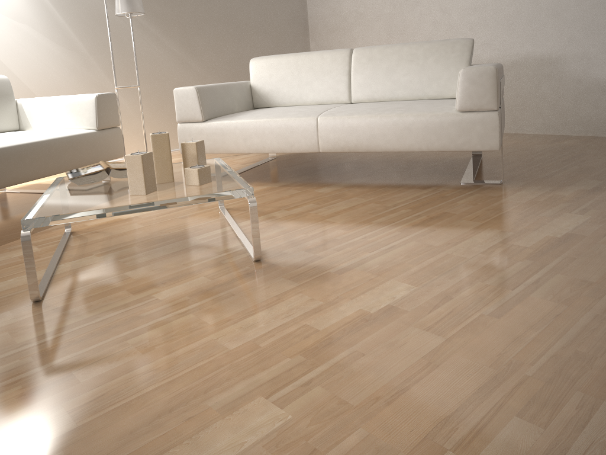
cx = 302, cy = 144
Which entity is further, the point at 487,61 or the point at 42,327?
the point at 487,61

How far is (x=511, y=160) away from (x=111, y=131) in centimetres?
236

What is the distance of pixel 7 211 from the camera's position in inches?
108

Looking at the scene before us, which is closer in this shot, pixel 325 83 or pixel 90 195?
pixel 90 195

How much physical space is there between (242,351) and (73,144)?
1975mm

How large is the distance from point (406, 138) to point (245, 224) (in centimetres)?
90

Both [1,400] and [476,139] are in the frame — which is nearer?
[1,400]

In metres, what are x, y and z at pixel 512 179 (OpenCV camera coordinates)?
(1.05, 0.18, 2.60)

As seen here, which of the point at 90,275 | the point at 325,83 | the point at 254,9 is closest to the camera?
the point at 90,275

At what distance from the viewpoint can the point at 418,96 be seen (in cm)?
307

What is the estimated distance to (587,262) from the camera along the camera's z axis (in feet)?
5.01

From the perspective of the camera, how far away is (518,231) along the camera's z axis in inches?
72.4

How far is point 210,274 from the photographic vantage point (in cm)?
166

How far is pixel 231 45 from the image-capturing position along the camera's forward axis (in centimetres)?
499

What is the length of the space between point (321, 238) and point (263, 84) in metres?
1.74

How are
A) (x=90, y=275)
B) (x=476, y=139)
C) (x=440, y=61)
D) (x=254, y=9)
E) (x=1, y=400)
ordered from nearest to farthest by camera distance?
(x=1, y=400) < (x=90, y=275) < (x=476, y=139) < (x=440, y=61) < (x=254, y=9)

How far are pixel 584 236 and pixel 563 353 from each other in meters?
0.78

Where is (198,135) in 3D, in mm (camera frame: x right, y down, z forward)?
(-600, -52, 2977)

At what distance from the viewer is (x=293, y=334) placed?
4.06ft

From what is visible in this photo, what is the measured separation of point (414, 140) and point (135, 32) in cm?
281

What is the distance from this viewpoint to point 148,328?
1324 mm

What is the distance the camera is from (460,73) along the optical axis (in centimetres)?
239

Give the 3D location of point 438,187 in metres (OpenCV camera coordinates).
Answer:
(0.67, 0.21, 2.56)
